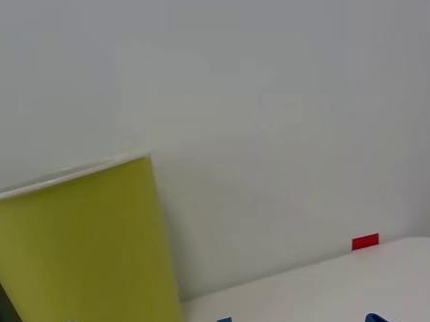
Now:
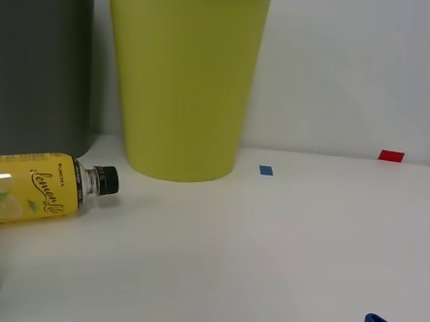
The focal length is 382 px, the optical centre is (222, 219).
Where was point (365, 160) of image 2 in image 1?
[335, 258]
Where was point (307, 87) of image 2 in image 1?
[239, 211]
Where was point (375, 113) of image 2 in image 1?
[324, 208]
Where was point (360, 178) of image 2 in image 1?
[336, 293]
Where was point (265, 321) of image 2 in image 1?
out of view
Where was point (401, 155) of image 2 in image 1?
[376, 237]
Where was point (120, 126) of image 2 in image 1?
out of view
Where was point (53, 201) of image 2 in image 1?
out of view
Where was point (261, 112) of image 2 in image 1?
[201, 253]
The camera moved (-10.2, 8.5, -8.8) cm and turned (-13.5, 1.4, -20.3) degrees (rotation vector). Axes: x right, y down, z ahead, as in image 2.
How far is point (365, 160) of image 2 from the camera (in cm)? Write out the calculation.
Match in image 1: (335, 258)
Lens distortion: small
Without the rotation = (335, 258) rotated by (13.5, -1.4, 20.3) degrees = (320, 204)
Parallax in x = 320 − 365 = -45 px
Pixels from centre = 320 − 222 = 98 px
Depth = (focal length × move right − pixels from centre × move ahead) / parallax = (382 × (-10.2) − 98 × (-8.8)) / (-45) = (-3896.4 − (-862.4)) / (-45) = -3034 / (-45) = 67.4 cm
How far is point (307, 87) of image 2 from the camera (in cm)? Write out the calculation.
Match in image 1: (239, 211)
Lens distortion: small
Without the rotation = (239, 211) rotated by (13.5, -1.4, 20.3) degrees = (248, 126)
Parallax in x = 248 − 307 = -59 px
Pixels from centre = 248 − 222 = 26 px
Depth = (focal length × move right − pixels from centre × move ahead) / parallax = (382 × (-10.2) − 26 × (-8.8)) / (-59) = (-3896.4 − (-228.8)) / (-59) = -3667.6 / (-59) = 62.2 cm
